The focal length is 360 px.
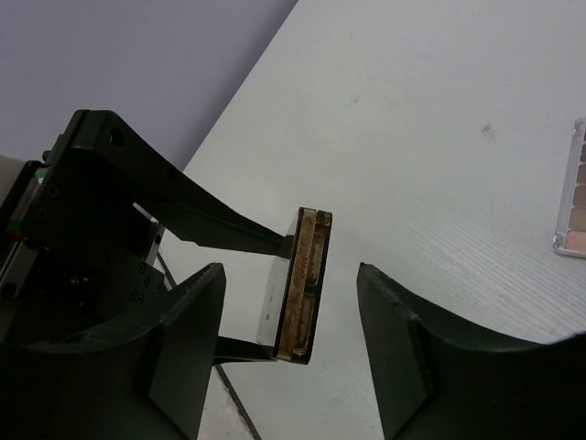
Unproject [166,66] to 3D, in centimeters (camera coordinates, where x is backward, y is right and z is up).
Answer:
(-65.6, -22.6, 27.8)

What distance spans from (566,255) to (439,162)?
155mm

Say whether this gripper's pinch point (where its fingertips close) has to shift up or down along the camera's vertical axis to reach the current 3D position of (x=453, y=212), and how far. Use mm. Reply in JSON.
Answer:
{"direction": "up", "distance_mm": 28}

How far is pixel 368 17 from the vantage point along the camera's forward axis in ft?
1.838

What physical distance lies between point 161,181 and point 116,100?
562mm

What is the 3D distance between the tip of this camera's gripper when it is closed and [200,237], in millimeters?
87

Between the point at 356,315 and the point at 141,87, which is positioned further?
the point at 141,87

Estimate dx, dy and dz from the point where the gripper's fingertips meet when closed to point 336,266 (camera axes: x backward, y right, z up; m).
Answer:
(-0.296, 0.057, -0.038)

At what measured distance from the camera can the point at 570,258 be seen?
306mm

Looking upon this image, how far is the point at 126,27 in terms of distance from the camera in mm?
592

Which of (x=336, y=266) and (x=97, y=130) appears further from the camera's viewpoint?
(x=336, y=266)

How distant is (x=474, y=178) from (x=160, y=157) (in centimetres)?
32.9

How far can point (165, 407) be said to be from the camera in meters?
0.080

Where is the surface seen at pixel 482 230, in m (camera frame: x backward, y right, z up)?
(-0.357, 0.192, -0.012)

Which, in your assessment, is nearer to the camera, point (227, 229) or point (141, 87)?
point (227, 229)

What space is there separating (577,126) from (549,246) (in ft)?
0.391

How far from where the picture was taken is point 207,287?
0.116m

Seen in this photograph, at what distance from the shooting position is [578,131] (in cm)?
33.4

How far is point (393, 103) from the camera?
47.6cm

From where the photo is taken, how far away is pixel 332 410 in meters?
0.388

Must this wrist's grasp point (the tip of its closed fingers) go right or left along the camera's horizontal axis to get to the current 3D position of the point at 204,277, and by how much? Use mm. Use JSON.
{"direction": "left", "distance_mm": 29}

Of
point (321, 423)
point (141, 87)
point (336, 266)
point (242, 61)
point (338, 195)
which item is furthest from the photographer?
point (242, 61)

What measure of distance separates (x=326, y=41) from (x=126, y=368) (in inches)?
25.02

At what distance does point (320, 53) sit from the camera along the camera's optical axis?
0.600 metres

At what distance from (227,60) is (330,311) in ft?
1.769

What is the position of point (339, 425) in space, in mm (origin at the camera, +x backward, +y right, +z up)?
(-378, 52, -219)

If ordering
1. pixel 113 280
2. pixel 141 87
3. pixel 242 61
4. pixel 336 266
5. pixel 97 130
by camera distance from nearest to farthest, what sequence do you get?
pixel 97 130, pixel 113 280, pixel 336 266, pixel 141 87, pixel 242 61
